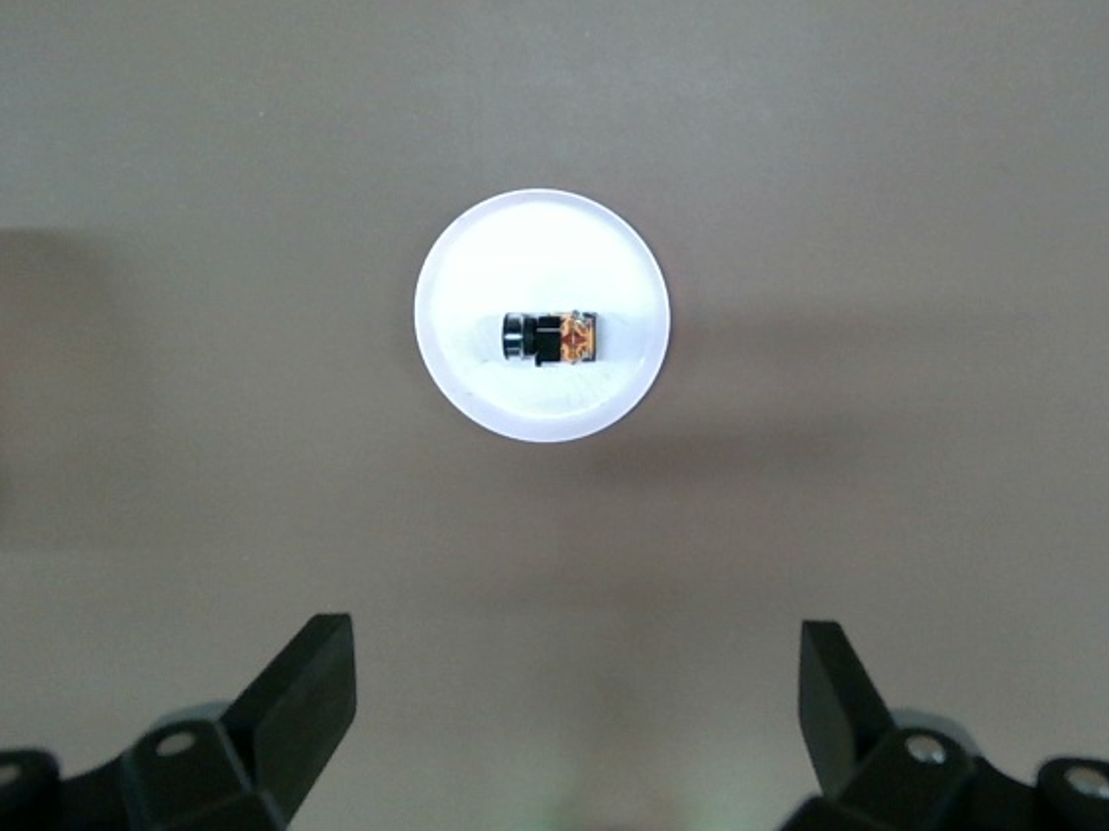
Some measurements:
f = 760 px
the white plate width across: 7.3 inches
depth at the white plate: 21.9 inches
